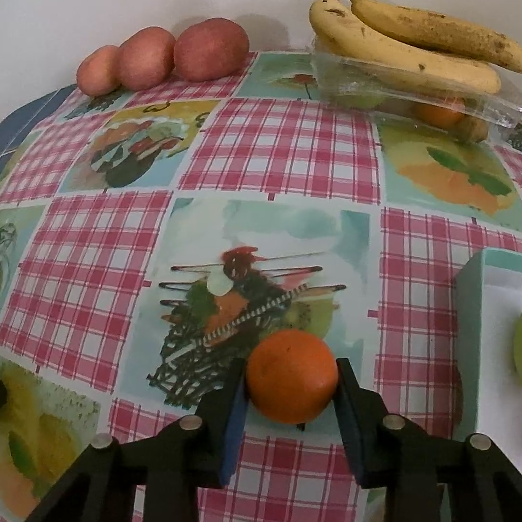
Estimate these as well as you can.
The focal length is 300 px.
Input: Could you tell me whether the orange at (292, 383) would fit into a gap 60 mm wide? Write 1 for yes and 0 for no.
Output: 1
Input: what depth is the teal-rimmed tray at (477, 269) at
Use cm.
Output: 11.0 cm.
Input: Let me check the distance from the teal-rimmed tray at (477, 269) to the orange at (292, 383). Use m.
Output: 0.092 m.
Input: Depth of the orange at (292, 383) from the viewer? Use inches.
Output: 3.6 in.
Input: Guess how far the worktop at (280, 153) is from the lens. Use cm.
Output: 17.5 cm.
